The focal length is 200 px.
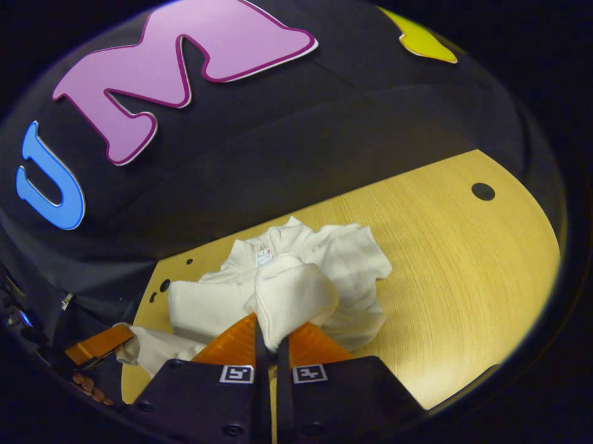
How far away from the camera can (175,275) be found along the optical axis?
1.610ft

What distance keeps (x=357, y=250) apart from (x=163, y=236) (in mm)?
456

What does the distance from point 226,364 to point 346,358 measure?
0.060m

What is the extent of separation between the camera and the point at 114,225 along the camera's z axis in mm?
335

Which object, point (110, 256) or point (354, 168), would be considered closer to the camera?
point (354, 168)

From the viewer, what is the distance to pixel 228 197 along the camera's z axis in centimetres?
36.5

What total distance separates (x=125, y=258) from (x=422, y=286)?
79.4 cm

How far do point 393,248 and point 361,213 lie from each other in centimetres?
11.3

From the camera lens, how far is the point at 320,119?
26.0 cm

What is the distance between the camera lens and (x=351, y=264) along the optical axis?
278mm

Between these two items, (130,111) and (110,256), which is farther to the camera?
(110,256)

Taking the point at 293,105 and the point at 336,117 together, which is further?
the point at 336,117

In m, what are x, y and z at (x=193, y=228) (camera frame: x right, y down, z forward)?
(-0.245, 0.017, 0.426)

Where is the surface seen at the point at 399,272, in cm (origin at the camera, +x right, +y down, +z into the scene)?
(16.2, 8.6, 26.9)

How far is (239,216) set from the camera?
42.6 centimetres

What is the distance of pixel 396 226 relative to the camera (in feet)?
1.086

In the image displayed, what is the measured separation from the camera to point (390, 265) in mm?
261
